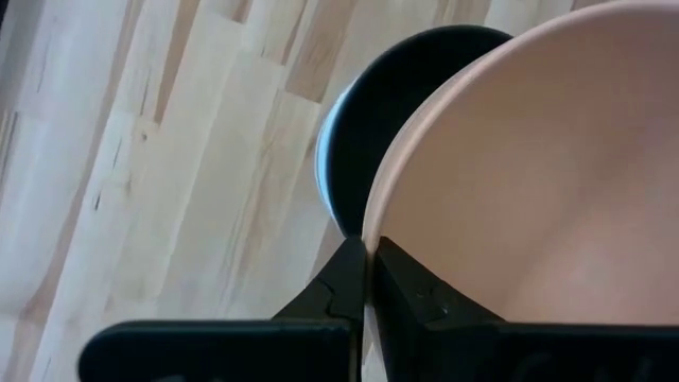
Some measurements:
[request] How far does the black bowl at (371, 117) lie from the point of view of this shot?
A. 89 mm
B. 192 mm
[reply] B
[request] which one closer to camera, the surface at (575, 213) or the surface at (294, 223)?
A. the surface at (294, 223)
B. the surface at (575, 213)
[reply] B
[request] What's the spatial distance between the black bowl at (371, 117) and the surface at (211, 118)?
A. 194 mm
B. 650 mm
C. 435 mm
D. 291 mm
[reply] A
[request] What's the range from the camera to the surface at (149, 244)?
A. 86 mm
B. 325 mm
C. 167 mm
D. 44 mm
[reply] B
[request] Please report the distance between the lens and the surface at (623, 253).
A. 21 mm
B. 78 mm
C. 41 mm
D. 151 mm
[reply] D
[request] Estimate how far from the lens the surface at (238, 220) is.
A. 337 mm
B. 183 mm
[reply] A
